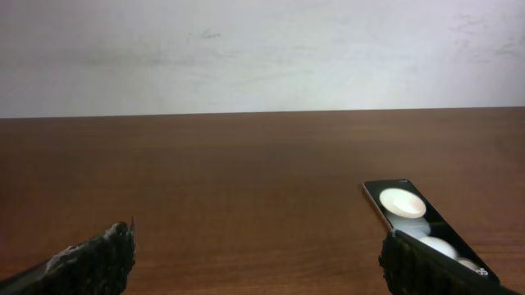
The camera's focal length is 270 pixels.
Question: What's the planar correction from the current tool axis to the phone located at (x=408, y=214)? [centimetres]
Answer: right: 18.6cm, down: 15.2cm

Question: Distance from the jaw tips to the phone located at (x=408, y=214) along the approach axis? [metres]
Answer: 0.196m

